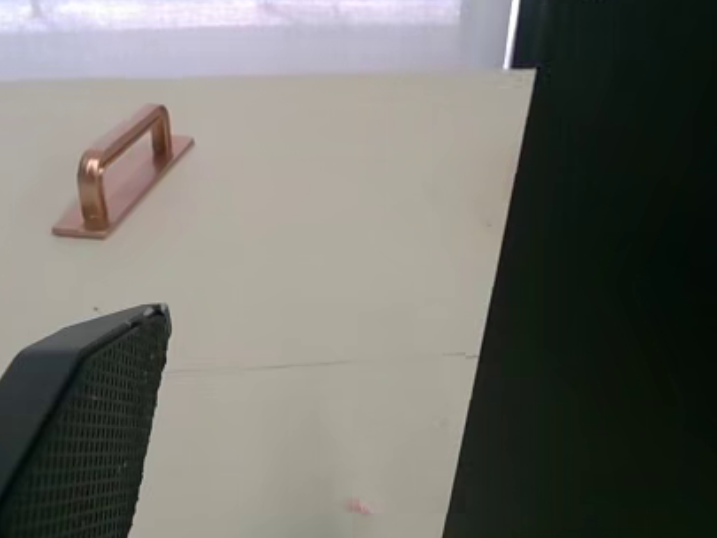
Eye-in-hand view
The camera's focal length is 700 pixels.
i need the depth for the surface at (105, 154) Answer: 0.340 metres
Compute the depth of the surface at (84, 294) in camera coordinates. Answer: 0.286 metres
Distance of the surface at (275, 330) from camera < 0.1 metres? Answer: no
I'm wondering how far the surface at (491, 7) is from the surface at (105, 154). Answer: 0.493 metres
What's the camera's distance to the surface at (66, 365)? Answer: 0.072 metres
Length of the straight line joining the surface at (170, 165) and the surface at (66, 365)? Answer: 0.348 metres
Give the depth of the surface at (170, 165) relative to the camera. Answer: 0.404 metres
Range to the surface at (285, 236)? Answer: 0.334 metres
